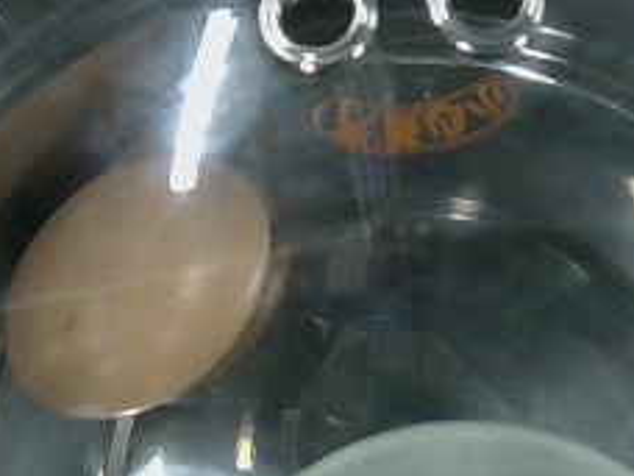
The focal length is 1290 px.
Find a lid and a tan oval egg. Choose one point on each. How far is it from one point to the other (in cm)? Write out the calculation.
Lid: at (326, 129), depth ~ 22.3 cm
Tan oval egg: at (140, 282), depth ~ 23.1 cm
Gap in the image plane ~ 4.3 cm
Depth gap = 23.1 - 22.3 = 0.8 cm
Distance = sqrt(gap in the image plane**2 + depth gap**2) = sqrt(4.3**2 + 0.8**2) = 4.4 cm
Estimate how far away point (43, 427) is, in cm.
23.1
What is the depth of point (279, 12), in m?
0.209
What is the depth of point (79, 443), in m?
0.233
